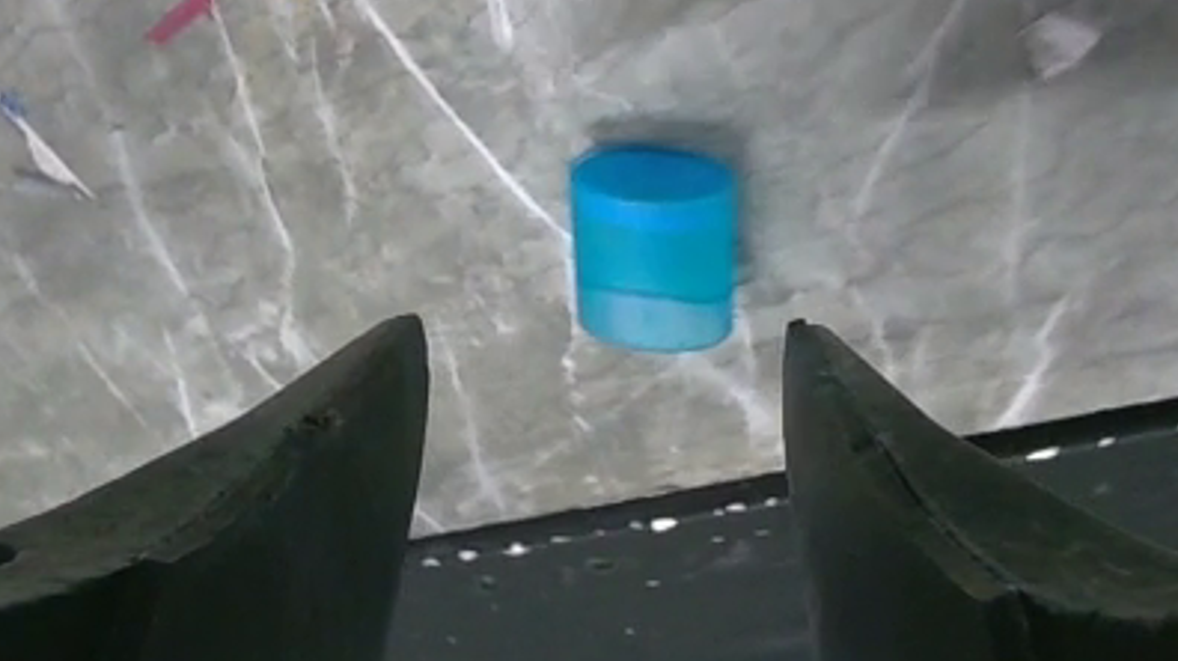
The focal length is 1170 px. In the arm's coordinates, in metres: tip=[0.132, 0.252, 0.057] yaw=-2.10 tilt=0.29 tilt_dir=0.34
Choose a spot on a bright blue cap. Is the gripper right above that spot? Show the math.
Bright blue cap: at (655, 245)
Spot straight below the gripper: (665, 178)
Gap right in the image ~ -0.001 m
Gap up in the image ~ -0.011 m
Image right, in the arm's axes = (cos(yaw), sin(yaw)) = (cos(-2.10), sin(-2.10)) = (-0.505, -0.863)
Image up, in the arm's axes = (-sin(yaw), cos(yaw)) = (0.863, -0.505)
Move = gap right * image right + gap up * image up = -0.001 * (-0.505, -0.863) + (-0.011) * (0.863, -0.505) = (-0.009, 0.006) m
New position = tip + move = (0.132, 0.252) + (-0.009, 0.006) = (0.123, 0.258) m
Distance to move = sqrt((-0.009)**2 + 0.006**2) = 0.011 m
Lined up (within 0.02 m)? 0.011 < 0.02, so yes
